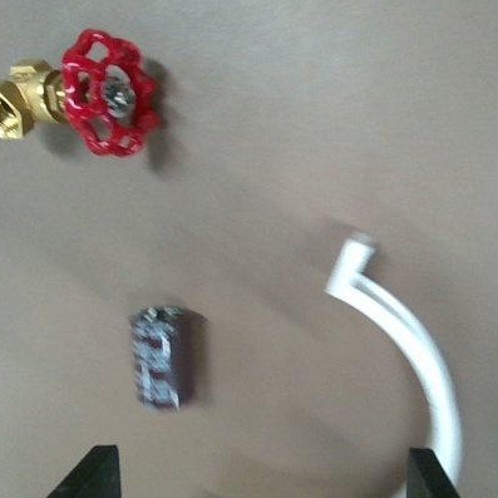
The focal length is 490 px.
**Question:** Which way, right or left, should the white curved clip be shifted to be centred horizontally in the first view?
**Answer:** Left.

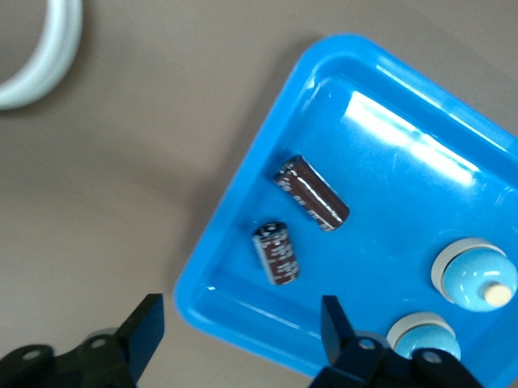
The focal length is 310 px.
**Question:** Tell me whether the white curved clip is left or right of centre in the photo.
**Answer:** Left.

